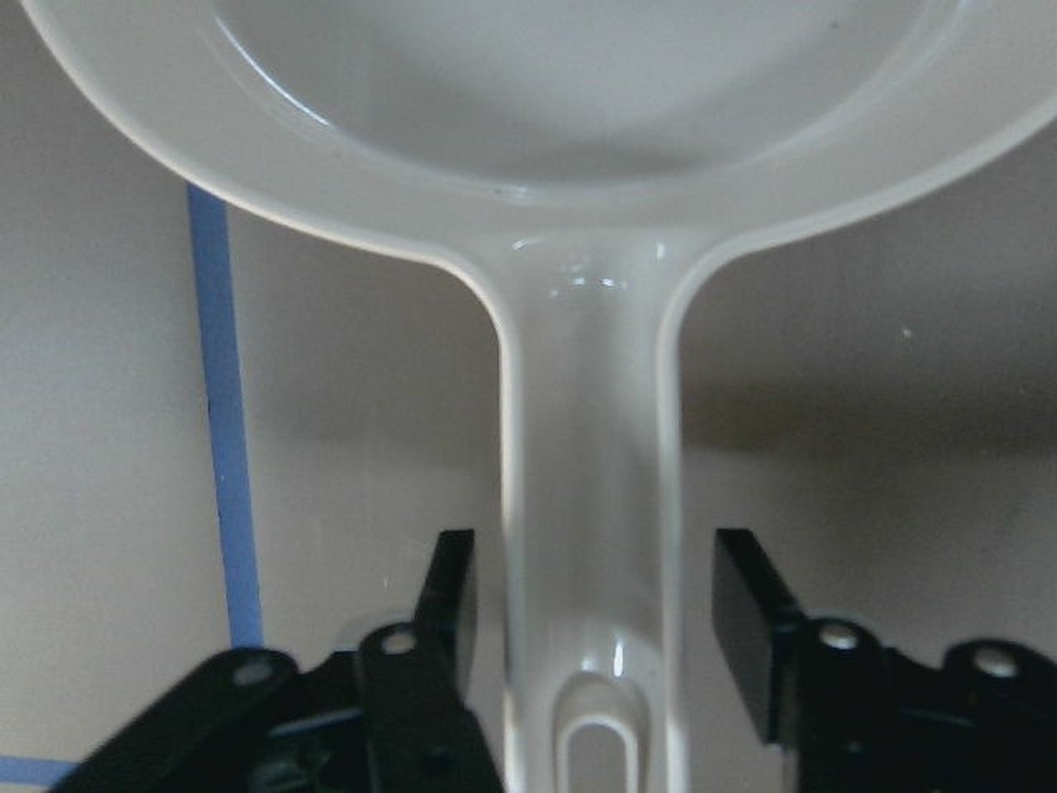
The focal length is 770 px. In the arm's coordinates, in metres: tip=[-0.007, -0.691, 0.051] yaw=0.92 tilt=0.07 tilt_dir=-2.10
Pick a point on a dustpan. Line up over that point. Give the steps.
Dustpan: pixel (588, 329)
Going straight down, the gripper lands at: (597, 577)
Error right in the image: about -0.002 m
Error up in the image: about 0.050 m
Image right, in the arm's axes = (cos(yaw), sin(yaw)) = (cos(0.92), sin(0.92)) = (0.606, 0.796)
Image up, in the arm's axes = (-sin(yaw), cos(yaw)) = (-0.796, 0.606)
Move = error right * image right + error up * image up = -0.002 * (0.606, 0.796) + 0.050 * (-0.796, 0.606) = (-0.041, 0.029) m
New position = tip + move = (-0.007, -0.691) + (-0.041, 0.029) = (-0.048, -0.662) m
Length of the move = sqrt((-0.041)^2 + 0.029^2) = 0.050 m
Lined up before the move (within 0.02 m)? 0.050 >= 0.02, so no
